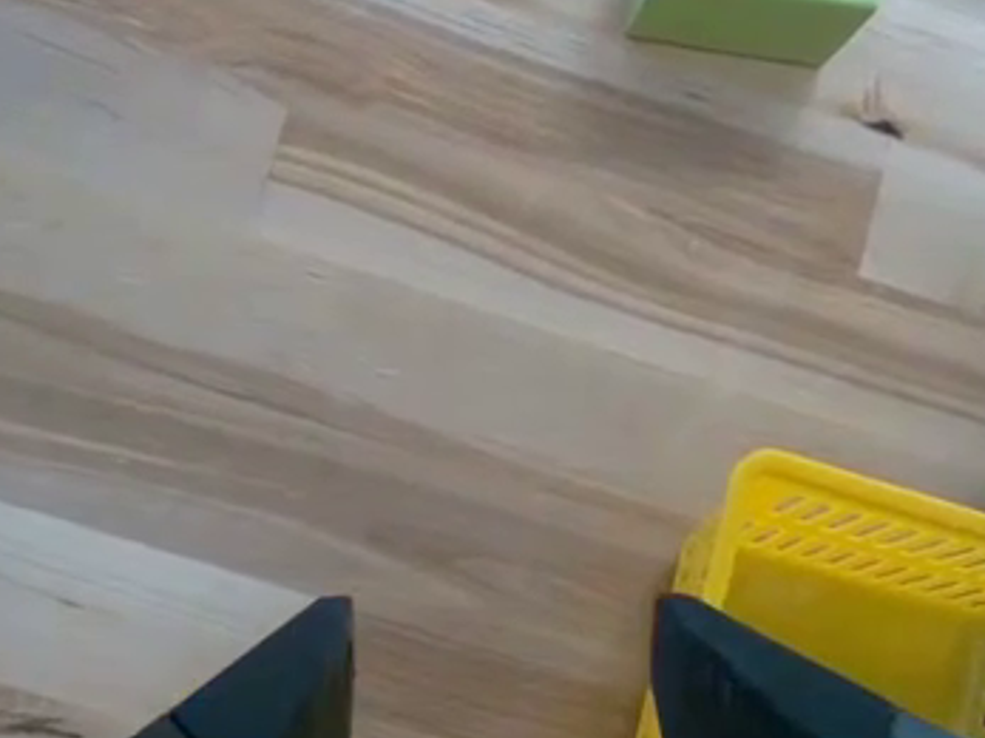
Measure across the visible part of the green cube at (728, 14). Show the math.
Physical size ≈ 6.5 cm
Opposite edges: (628, 14), (870, 14)
Size in pixels = 870 - 628 = 242 px
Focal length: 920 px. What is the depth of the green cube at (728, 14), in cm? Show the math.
Distance = focal length * physical size / size in pixels = 920 * 6.5 / 242 = 24.7 cm
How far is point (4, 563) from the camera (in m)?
0.242
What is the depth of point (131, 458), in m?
0.247
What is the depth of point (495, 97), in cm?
26.7
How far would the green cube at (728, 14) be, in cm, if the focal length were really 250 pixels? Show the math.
Distance = focal length * physical size / size in pixels = 250 * 6.5 / 242 = 6.7 cm
